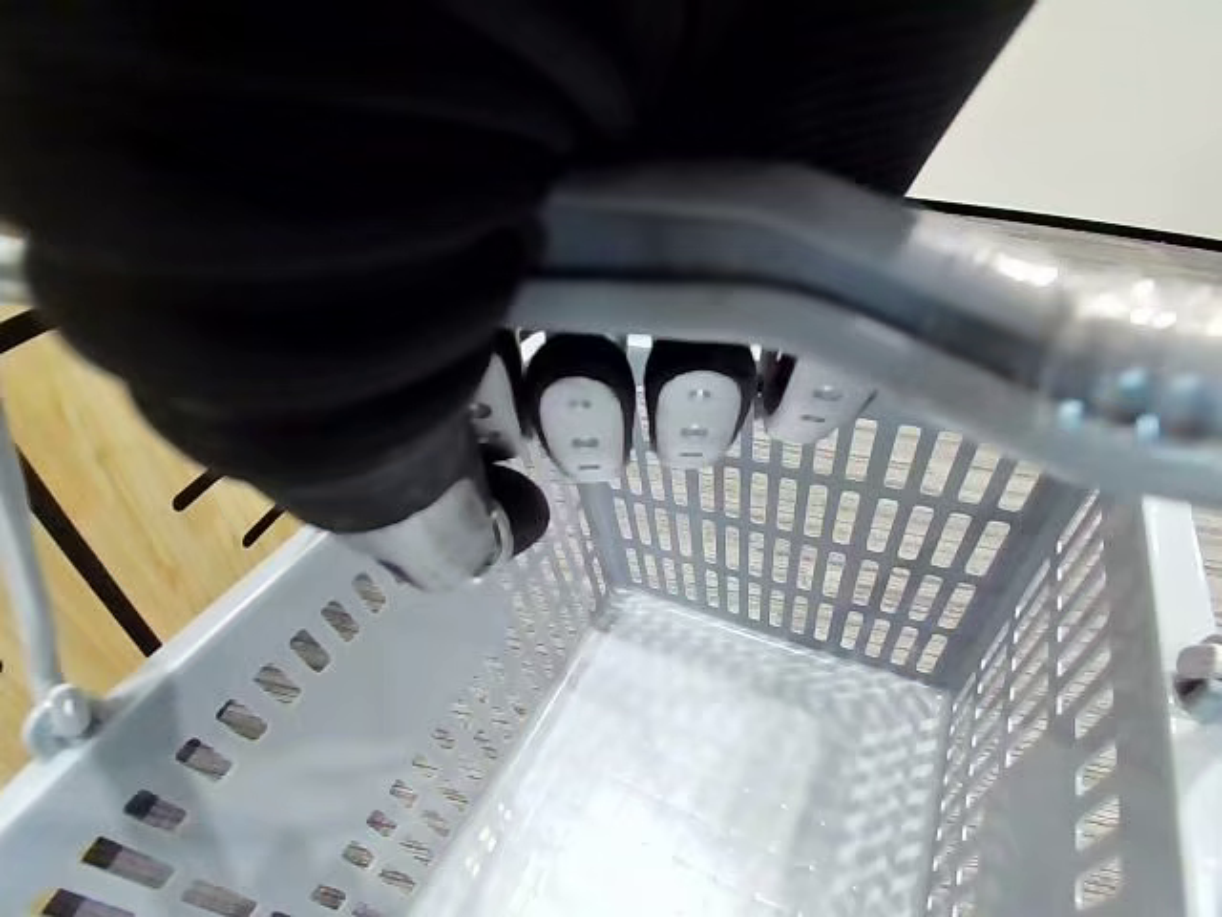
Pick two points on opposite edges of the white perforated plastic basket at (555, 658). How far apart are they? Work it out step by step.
Actual span ≈ 25.3 cm
Opposite edges: (153, 658), (1171, 658)
Span in pixels = 1171 - 153 = 1018 px
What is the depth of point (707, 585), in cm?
35.1
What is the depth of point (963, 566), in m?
0.255
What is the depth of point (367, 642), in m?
0.216
